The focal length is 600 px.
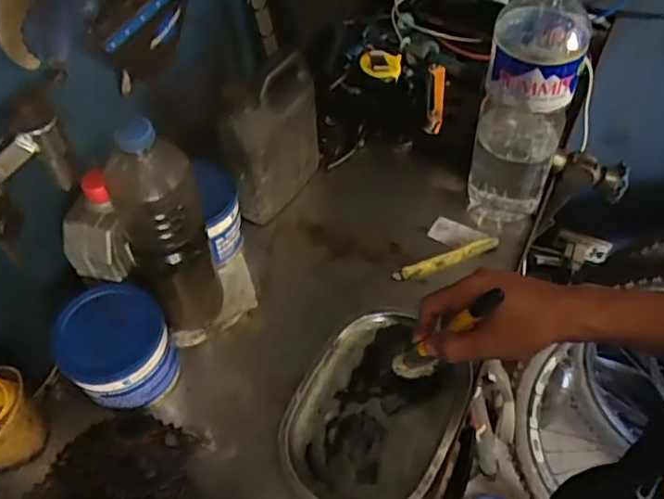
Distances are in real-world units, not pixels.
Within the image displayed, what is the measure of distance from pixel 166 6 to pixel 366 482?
1.596 feet

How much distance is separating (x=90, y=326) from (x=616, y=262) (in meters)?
0.934

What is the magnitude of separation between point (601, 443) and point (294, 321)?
0.906 meters

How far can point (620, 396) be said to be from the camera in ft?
4.059

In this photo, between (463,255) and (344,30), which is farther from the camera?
(344,30)

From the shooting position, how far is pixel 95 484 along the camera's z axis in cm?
56.4

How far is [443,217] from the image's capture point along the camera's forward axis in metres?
0.747

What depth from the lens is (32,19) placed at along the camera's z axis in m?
0.482

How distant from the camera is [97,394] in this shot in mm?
574

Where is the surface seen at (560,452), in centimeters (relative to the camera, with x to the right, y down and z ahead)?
(48.1, 42.6, 124.8)

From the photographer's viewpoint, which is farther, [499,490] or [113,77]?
[499,490]

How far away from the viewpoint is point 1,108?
477mm

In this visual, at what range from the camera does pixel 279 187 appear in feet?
2.402

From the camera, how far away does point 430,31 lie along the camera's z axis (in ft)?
2.795

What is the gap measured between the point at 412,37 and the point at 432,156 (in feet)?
0.608

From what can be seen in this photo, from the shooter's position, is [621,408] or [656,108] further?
[621,408]

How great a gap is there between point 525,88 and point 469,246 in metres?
0.206

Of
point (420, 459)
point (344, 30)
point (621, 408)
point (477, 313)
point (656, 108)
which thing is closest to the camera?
point (477, 313)

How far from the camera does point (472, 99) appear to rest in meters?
0.790

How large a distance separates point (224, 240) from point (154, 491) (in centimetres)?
27.2

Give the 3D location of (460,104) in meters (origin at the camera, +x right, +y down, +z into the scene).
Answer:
(0.171, -0.192, 0.788)

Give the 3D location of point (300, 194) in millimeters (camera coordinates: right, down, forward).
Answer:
(-41, -72, 779)

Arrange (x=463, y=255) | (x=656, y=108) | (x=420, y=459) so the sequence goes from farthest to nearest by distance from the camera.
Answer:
(x=656, y=108) > (x=463, y=255) > (x=420, y=459)
